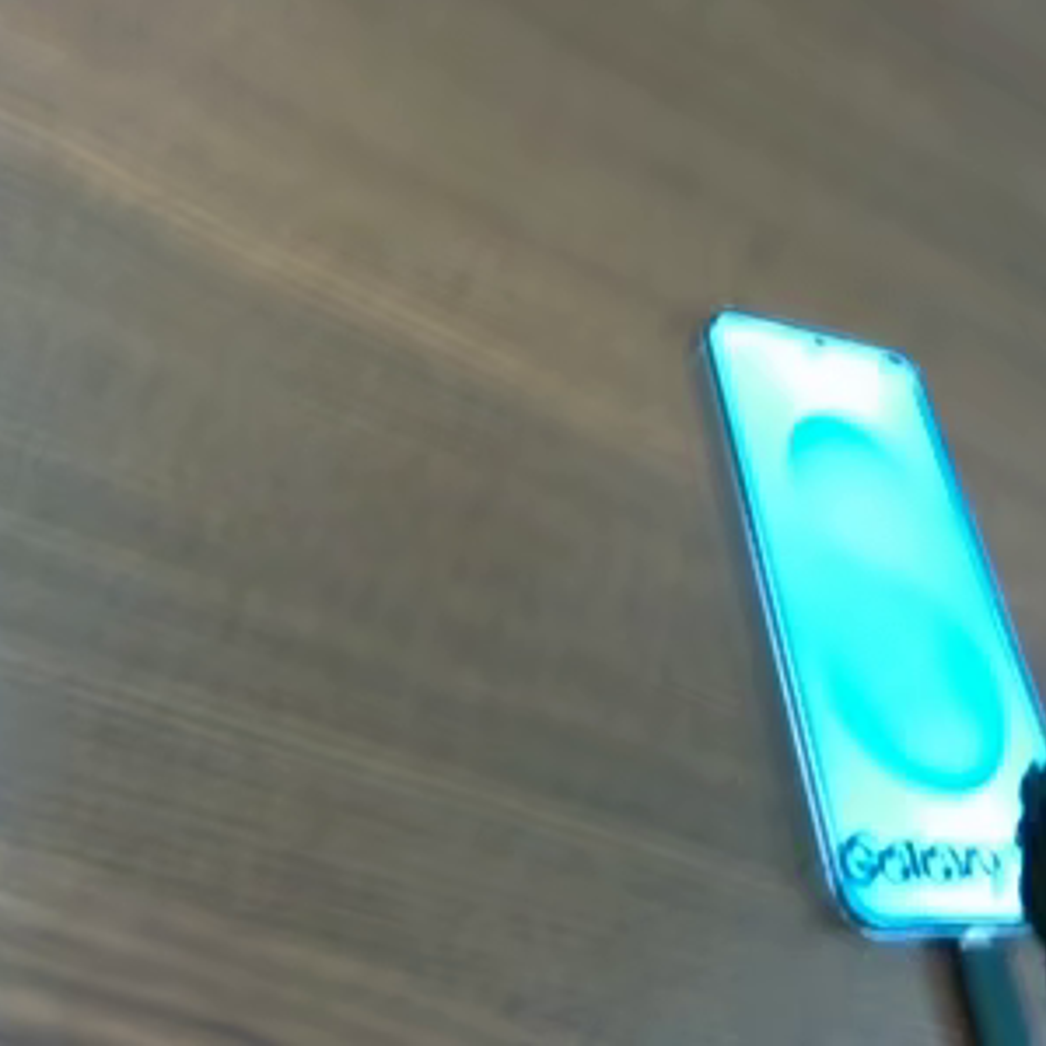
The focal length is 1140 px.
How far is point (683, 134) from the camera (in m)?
0.34
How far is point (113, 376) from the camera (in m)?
0.20
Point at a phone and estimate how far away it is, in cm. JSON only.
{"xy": [914, 711], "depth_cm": 24.1}
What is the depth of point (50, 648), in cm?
17.4
